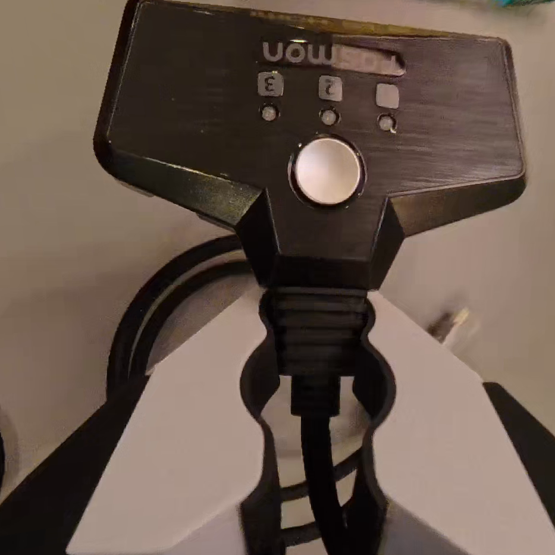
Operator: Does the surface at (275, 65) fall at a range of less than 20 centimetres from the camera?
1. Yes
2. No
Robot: 1
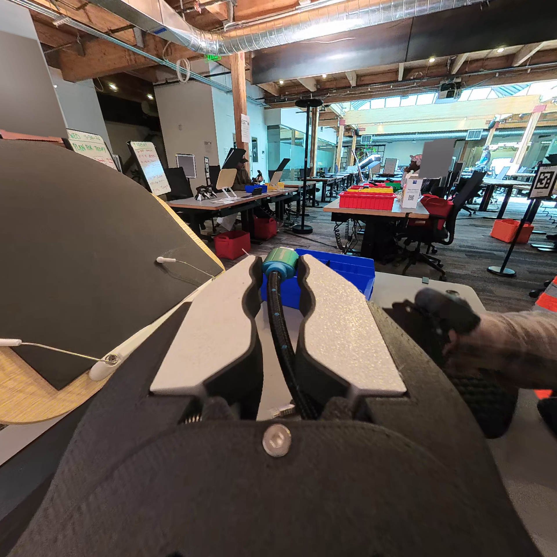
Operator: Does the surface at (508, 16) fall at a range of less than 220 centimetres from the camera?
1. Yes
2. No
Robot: 2
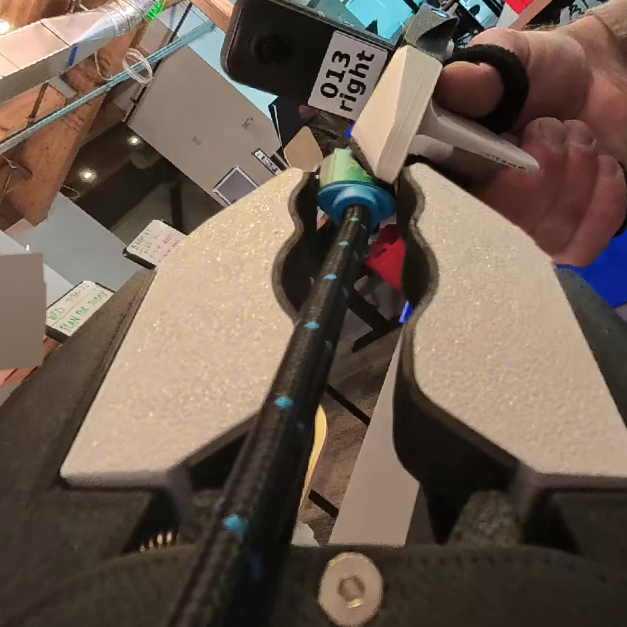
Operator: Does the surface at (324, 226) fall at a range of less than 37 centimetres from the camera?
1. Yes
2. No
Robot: 1
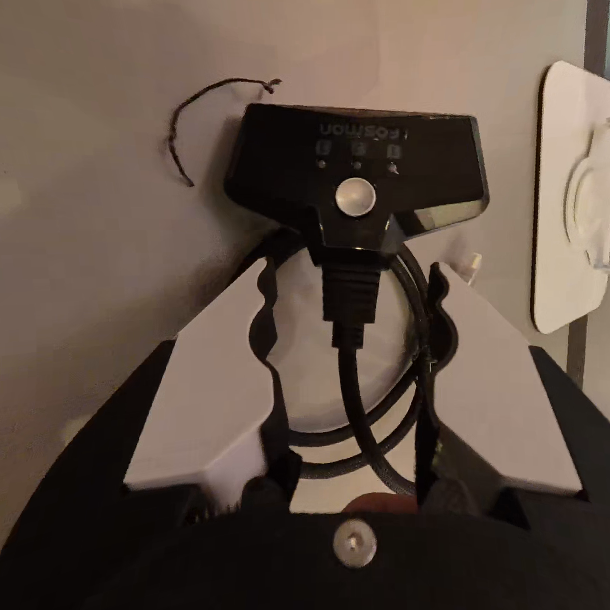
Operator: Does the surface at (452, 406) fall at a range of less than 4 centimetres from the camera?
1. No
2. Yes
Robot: 1
